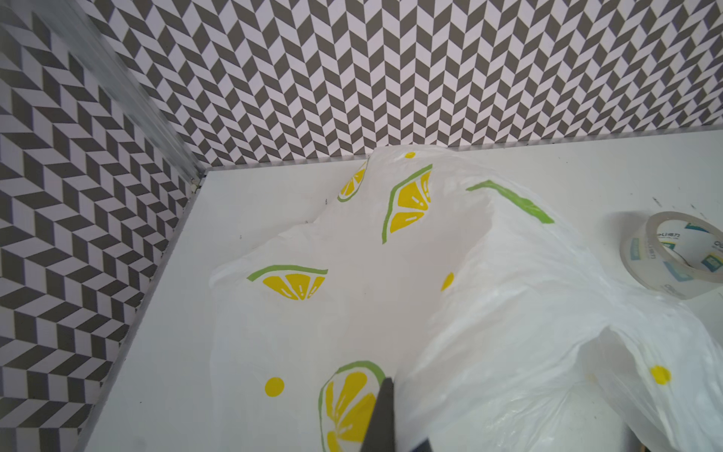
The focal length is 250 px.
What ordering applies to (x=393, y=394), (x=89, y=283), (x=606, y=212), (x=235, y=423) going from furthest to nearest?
(x=606, y=212)
(x=89, y=283)
(x=235, y=423)
(x=393, y=394)

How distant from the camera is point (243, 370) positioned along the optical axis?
30.5 cm

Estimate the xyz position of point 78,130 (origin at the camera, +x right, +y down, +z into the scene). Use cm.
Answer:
(-40.6, -13.8, 34.0)

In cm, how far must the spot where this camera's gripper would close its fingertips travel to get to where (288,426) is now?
24.7

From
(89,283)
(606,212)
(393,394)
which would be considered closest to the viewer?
(393,394)

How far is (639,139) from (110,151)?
0.945 metres

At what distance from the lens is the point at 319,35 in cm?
37.7

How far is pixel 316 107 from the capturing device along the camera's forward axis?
45.5cm

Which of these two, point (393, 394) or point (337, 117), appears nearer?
point (393, 394)

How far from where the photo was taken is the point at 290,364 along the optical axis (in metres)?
0.306

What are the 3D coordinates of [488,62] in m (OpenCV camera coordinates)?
(0.177, -0.276, 0.418)

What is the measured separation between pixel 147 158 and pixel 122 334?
267 millimetres

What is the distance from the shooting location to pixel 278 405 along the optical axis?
0.930 feet

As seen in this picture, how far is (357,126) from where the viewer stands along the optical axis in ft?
1.584

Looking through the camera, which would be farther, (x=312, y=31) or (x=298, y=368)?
(x=312, y=31)

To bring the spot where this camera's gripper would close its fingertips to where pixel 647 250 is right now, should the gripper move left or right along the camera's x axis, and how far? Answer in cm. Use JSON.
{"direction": "right", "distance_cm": 35.5}

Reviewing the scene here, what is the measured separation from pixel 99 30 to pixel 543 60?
664 mm

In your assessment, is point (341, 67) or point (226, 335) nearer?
point (226, 335)

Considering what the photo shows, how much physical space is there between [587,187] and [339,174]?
446 millimetres

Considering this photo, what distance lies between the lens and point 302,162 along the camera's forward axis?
0.531 meters

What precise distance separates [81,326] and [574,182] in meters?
0.774

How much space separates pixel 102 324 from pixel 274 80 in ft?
1.371

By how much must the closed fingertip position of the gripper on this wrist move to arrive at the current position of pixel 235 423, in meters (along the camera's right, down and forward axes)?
(-0.160, 0.137, 0.183)

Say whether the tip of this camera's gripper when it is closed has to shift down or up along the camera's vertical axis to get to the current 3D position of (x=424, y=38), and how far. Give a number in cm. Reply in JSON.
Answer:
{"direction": "up", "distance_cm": 34.0}

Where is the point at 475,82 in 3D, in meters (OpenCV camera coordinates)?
(0.164, -0.257, 0.440)

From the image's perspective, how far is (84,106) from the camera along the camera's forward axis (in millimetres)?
349

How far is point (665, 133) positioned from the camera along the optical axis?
52.6 cm
